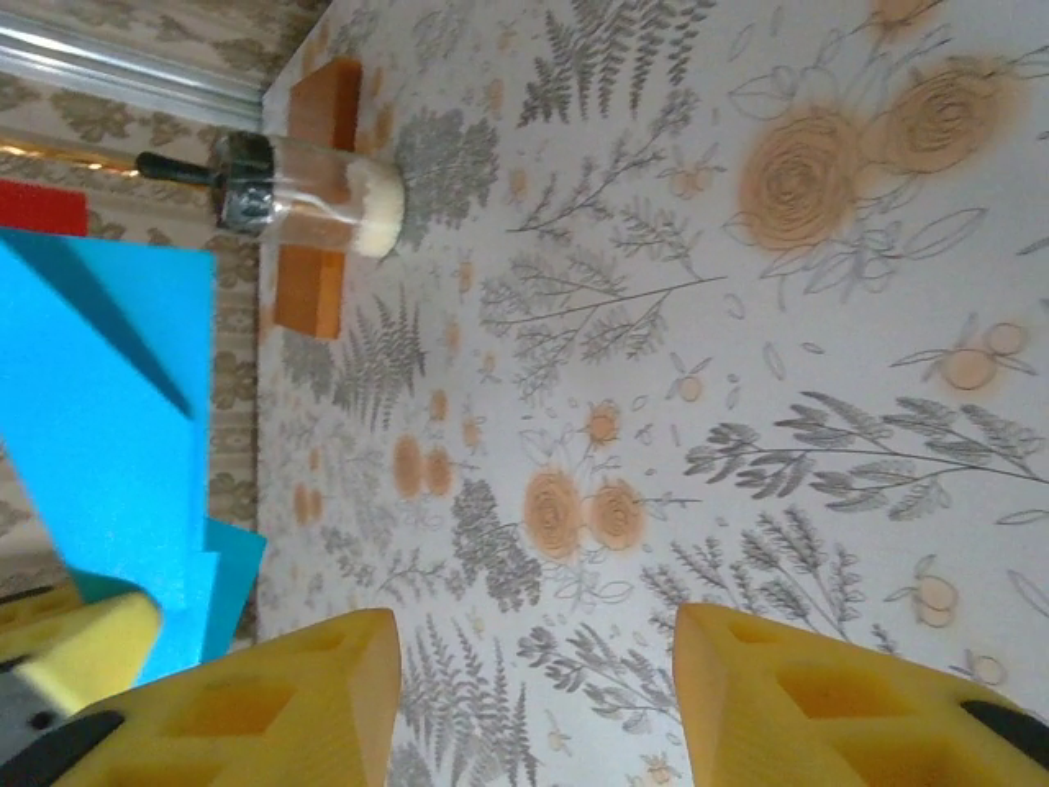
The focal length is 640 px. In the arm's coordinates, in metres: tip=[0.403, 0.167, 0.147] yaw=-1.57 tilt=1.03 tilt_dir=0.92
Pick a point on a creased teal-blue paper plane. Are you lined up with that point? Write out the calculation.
Creased teal-blue paper plane: pixel (104, 320)
Going straight down, the gripper lands at: (923, 549)
Gap right in the image ≈ -0.155 m
Gap up in the image ≈ 0.072 m
Image right, in the arm's axes = (cos(yaw), sin(yaw)) = (cos(-1.57), sin(-1.57)) = (0.001, -1.000)
Image up, in the arm's axes = (-sin(yaw), cos(yaw)) = (1.000, 0.001)
Move = gap right * image right + gap up * image up = -0.155 * (0.001, -1.000) + 0.072 * (1.000, 0.001) = (0.072, 0.155) m
Goal = tip + move = (0.403, 0.167) + (0.072, 0.155) = (0.475, 0.322) m
Distance to move = sqrt(0.072^2 + 0.155^2) = 0.171 m
Lined up (within 0.02 m)? 0.171 >= 0.02, so no
